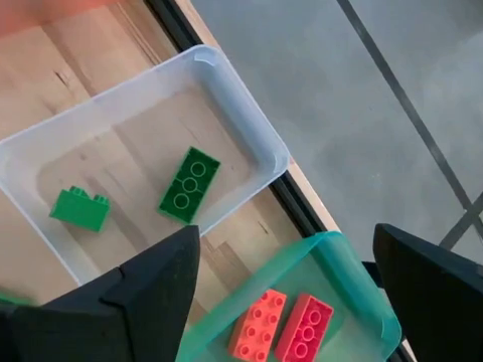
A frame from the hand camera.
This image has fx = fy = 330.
Which object is closer to the gripper's fingertips, the teal bin @ (317, 267) or the green block @ (187, 189)?
=> the green block
With respect to the teal bin @ (317, 267), does the red block @ (306, 327) appear down or up in the frame?
=> down
Based on the image, should the gripper go left or right to retreat from the red block @ (306, 327)?
=> left
